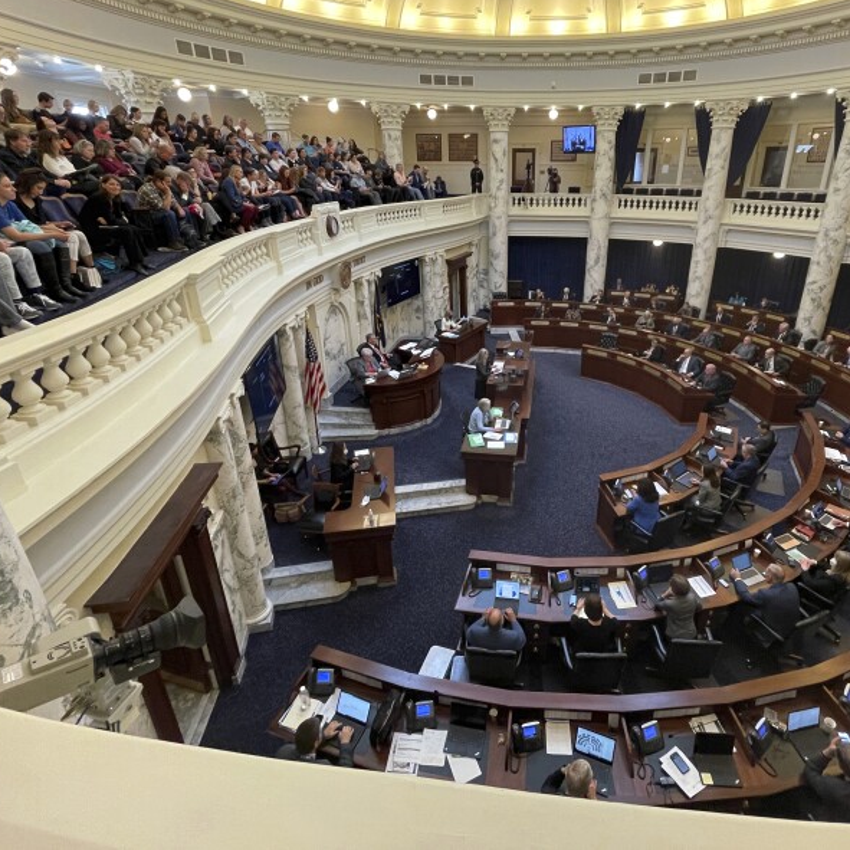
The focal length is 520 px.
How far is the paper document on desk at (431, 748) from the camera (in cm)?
419.5
